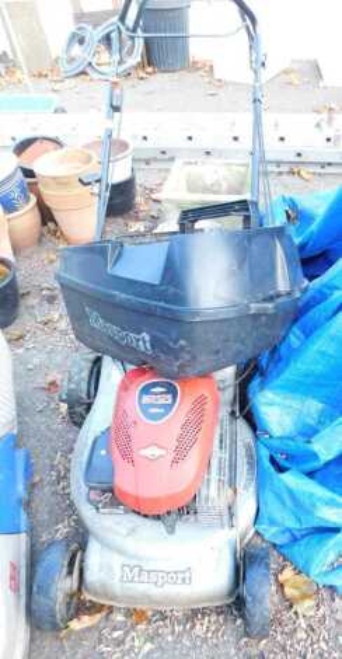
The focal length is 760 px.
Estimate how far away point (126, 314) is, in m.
1.751
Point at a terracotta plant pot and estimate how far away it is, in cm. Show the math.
Location: (65, 168)
Endpoints: (37, 177), (96, 160)
Apparent size = √((96 - 37)² + (177 - 160)²) = 61 px
Physical size ≈ 23.5 cm
Distance = focal length · physical size / apparent size = 760 · 23.5 / 61 = 292.8 cm
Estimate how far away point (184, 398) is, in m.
1.804
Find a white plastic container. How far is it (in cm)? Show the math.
Location: (203, 185)
Endpoints: (161, 195), (250, 174)
Apparent size = √((250 - 161)² + (195 - 174)²) = 91 px
Physical size ≈ 35.1 cm
Distance = focal length · physical size / apparent size = 760 · 35.1 / 91 = 293.1 cm
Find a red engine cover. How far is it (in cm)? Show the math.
Location: (161, 439)
Endpoints: (147, 513), (173, 382)
Apparent size = √((173 - 147)² + (513 - 382)²) = 134 px
Physical size ≈ 31.5 cm
Distance = focal length · physical size / apparent size = 760 · 31.5 / 134 = 178.7 cm
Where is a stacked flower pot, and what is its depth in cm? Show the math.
Location: (69, 191)
Endpoints: (59, 149), (81, 243)
Apparent size = √((81 - 59)² + (243 - 149)²) = 97 px
Physical size ≈ 37.1 cm
Distance = focal length · physical size / apparent size = 760 · 37.1 / 97 = 290.7 cm
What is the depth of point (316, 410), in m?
2.014
